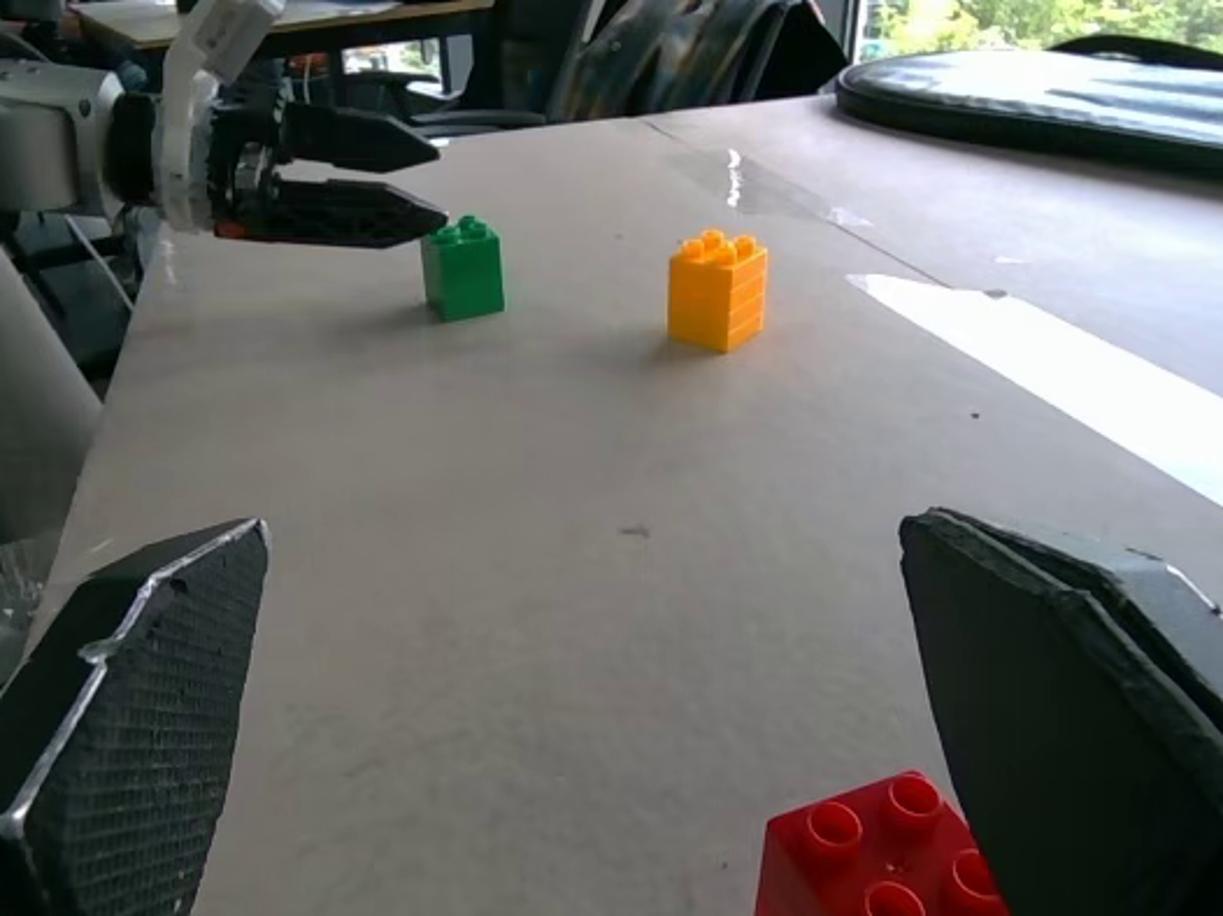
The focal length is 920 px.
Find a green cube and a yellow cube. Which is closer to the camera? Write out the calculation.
Green cube: pixel (463, 254), depth ≈ 41.9 cm
Yellow cube: pixel (717, 273), depth ≈ 37.1 cm
Compare the depths: 37.1 < 41.9
Answer: yellow cube
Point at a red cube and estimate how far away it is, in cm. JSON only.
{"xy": [877, 905], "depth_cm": 13.7}
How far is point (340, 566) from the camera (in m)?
0.28
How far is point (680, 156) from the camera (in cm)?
65.8
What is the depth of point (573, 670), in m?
0.23
